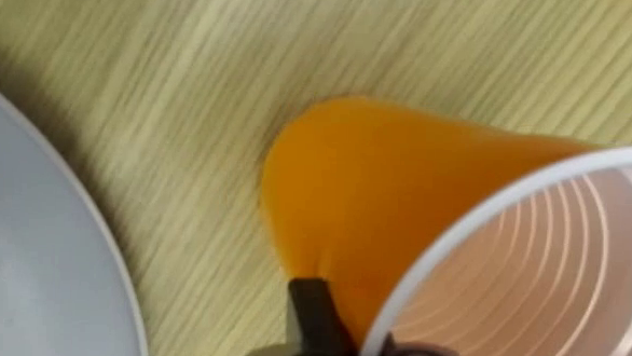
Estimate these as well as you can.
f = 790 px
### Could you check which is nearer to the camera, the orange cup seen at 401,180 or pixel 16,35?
The orange cup seen at 401,180

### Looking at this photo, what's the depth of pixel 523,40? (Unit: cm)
26.2 cm

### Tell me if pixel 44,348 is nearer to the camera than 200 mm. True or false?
False

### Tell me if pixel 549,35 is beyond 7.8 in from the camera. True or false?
True

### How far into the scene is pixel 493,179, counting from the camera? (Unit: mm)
143 mm

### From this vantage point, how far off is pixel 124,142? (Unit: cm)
23.4 cm

